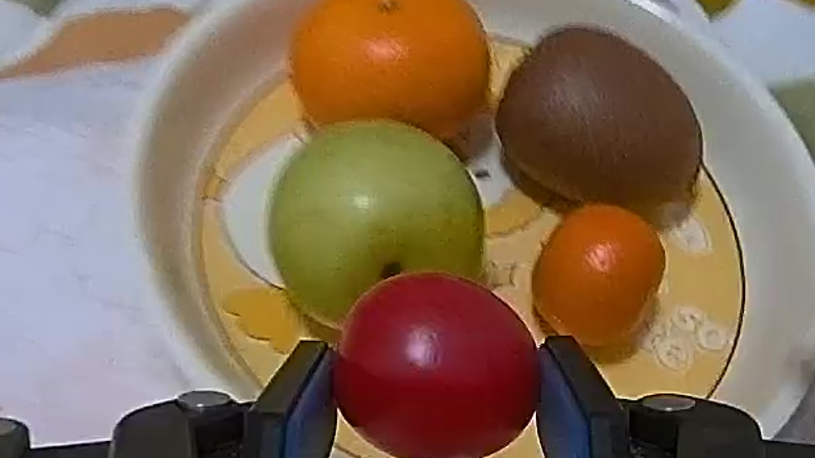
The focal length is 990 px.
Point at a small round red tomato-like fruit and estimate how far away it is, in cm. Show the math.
Location: (439, 362)
Edges: (335, 368), (537, 368)
Size in pixels = 537 - 335 = 202 px
Real size ≈ 3.0 cm
Depth = focal length * real size / size in pixels = 990 * 3.0 / 202 = 14.7 cm
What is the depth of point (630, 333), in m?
0.274
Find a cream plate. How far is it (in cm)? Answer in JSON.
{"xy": [739, 327], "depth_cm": 27.8}
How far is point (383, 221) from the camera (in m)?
0.232
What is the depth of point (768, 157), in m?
0.300
